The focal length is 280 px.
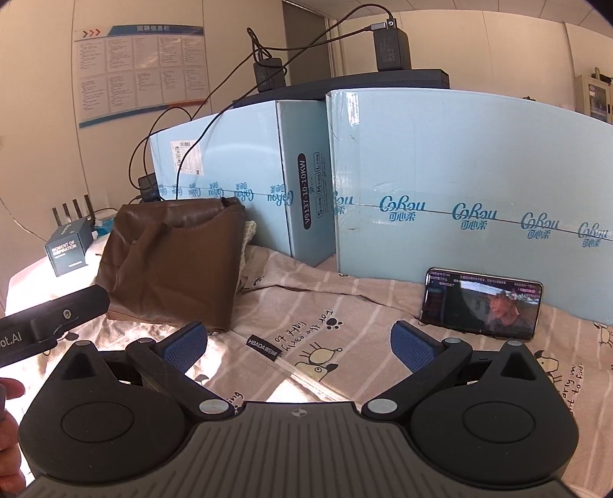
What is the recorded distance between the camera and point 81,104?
4.251 ft

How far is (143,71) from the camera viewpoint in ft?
5.199

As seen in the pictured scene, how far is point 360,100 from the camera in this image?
0.910ft

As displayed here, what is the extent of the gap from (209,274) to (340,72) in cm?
418.1

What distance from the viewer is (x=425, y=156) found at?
27.3cm

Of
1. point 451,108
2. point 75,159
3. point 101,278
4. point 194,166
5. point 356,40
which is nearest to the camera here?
point 451,108

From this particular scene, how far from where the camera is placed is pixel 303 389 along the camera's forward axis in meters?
0.256

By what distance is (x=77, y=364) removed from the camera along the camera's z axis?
66mm

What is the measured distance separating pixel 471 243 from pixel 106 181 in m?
2.073

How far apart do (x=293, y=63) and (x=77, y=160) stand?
2.585m

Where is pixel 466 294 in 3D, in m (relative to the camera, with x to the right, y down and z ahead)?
(0.202, 0.047, 0.296)

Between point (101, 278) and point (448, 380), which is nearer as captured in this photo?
point (448, 380)

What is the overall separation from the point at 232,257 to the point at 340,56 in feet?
14.003

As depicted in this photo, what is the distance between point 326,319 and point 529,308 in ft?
0.860

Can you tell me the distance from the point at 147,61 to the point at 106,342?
7.212ft

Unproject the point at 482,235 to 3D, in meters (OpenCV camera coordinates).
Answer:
(0.212, -0.022, 0.276)

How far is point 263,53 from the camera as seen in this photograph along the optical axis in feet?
1.414

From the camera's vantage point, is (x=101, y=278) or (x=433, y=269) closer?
(x=433, y=269)

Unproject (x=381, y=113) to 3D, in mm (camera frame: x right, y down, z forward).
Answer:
(91, -154, 275)

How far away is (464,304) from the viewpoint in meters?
0.296

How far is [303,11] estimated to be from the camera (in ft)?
8.937

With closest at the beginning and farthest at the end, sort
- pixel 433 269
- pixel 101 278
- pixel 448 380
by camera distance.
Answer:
1. pixel 448 380
2. pixel 433 269
3. pixel 101 278
